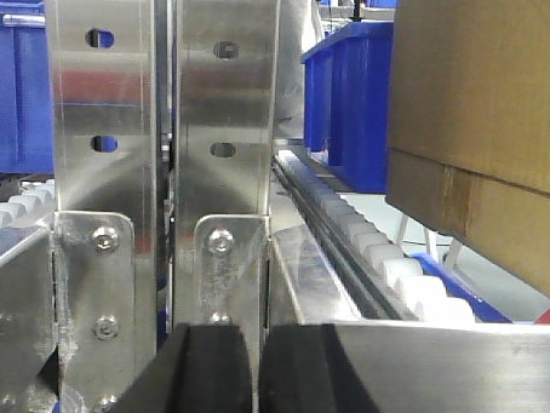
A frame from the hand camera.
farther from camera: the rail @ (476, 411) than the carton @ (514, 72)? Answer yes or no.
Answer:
No
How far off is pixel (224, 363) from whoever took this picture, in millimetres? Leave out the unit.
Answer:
91
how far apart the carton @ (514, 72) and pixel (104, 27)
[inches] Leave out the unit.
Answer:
9.0
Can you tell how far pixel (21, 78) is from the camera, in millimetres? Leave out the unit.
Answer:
621
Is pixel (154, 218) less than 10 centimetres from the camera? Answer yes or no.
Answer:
No
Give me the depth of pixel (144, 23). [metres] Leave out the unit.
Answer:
0.265
